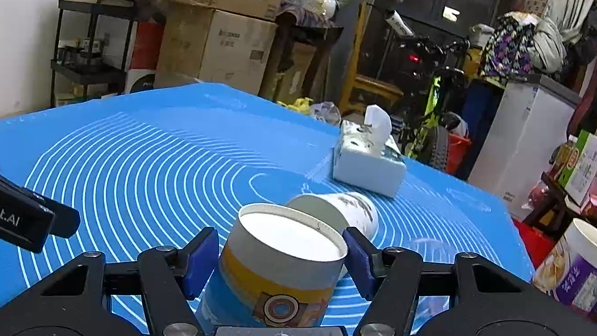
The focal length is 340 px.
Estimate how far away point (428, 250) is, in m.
0.32
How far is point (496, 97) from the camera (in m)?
1.74
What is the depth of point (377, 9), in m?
2.45
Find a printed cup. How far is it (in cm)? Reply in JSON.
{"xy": [278, 280], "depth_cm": 10.7}
